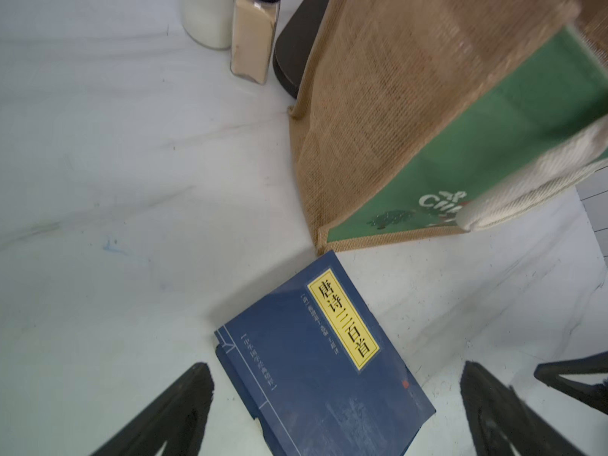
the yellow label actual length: 9.0 cm.
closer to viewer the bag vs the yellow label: The bag.
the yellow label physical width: 2.9 cm.
